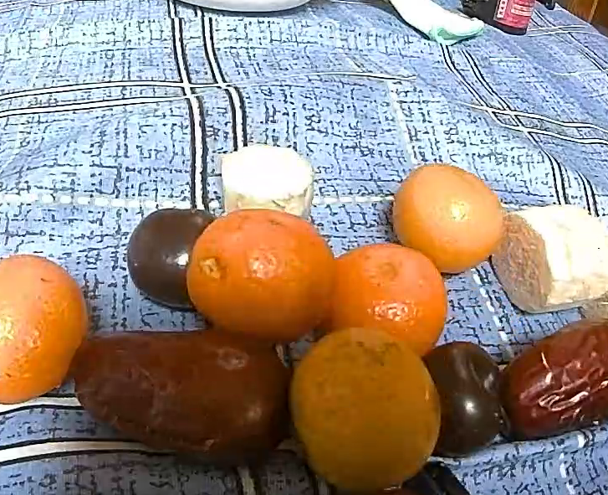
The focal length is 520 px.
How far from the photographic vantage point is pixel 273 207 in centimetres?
15.3

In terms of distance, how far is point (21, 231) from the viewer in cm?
14.0

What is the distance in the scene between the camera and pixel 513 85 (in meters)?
0.293

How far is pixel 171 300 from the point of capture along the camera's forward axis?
13.1 cm

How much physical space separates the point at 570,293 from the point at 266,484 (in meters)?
0.108

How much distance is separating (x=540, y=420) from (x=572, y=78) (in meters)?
0.309

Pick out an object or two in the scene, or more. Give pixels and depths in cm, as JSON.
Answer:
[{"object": "small dark fruit", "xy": [466, 397], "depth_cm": 10.9}, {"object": "large smooth date", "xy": [181, 393], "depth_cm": 9.4}, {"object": "lone orange", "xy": [14, 330], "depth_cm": 9.0}, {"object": "glossy red date", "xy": [573, 376], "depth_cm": 11.5}, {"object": "blue checked tablecloth", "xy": [56, 112], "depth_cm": 19.2}]

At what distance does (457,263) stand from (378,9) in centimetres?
24.7

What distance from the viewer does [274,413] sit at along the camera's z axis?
0.097 m

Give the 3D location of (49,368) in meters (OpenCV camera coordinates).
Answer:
(-0.052, 0.025, 0.095)

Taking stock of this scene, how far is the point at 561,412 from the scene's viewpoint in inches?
4.45

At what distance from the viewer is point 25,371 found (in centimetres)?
9.1

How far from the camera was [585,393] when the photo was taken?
0.373ft

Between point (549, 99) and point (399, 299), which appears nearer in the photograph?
point (399, 299)

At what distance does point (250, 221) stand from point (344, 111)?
0.113m

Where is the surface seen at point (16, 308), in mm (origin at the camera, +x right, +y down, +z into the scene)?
(-58, 12, 92)

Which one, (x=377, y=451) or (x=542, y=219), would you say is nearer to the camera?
(x=377, y=451)
